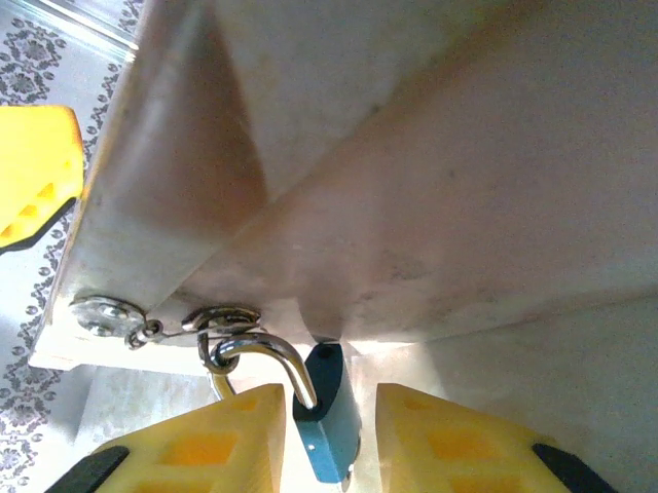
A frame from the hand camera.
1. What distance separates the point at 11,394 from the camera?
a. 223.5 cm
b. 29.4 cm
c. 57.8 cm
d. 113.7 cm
c
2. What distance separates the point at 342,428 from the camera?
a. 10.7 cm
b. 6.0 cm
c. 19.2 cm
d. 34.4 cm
a
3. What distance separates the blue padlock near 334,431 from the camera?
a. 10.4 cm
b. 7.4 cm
a
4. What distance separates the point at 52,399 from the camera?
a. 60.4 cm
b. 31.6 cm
a
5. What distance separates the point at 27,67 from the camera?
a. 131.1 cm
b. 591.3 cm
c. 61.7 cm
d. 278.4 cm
c
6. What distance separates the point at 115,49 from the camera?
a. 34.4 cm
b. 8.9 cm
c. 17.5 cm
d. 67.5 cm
d
